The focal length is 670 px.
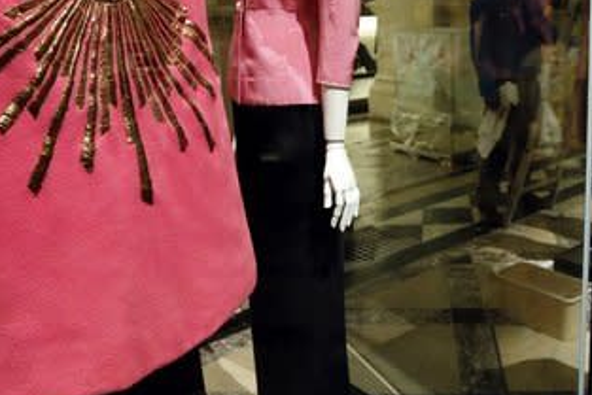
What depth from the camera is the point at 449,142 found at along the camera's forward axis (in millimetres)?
2352

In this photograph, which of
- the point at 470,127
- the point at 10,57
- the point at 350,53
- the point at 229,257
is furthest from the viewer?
the point at 470,127

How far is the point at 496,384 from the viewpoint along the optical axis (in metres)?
2.22

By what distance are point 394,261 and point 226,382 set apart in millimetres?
755

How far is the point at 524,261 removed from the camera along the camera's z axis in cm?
208

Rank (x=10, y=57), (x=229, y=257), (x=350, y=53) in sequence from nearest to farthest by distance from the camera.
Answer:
(x=10, y=57)
(x=229, y=257)
(x=350, y=53)

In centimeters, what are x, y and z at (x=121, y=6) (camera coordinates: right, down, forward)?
(-23, -27, 95)

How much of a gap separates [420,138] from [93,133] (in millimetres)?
1681

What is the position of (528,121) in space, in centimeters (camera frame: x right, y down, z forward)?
(73, -23, 198)

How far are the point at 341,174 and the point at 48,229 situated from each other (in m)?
0.74

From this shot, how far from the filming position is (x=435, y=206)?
240cm

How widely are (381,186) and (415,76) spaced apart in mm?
429

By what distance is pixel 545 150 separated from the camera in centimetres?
186

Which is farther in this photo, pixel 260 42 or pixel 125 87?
pixel 260 42

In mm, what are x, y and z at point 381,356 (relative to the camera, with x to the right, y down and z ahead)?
(335, 580, 2569)

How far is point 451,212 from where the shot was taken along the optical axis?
93.2 inches

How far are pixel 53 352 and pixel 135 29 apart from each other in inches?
16.8

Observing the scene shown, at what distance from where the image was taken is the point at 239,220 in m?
1.11

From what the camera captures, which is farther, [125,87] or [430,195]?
[430,195]

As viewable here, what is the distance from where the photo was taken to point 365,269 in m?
2.62

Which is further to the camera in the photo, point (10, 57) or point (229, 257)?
point (229, 257)

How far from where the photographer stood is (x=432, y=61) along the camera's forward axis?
227cm

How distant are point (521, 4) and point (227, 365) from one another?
5.79 feet
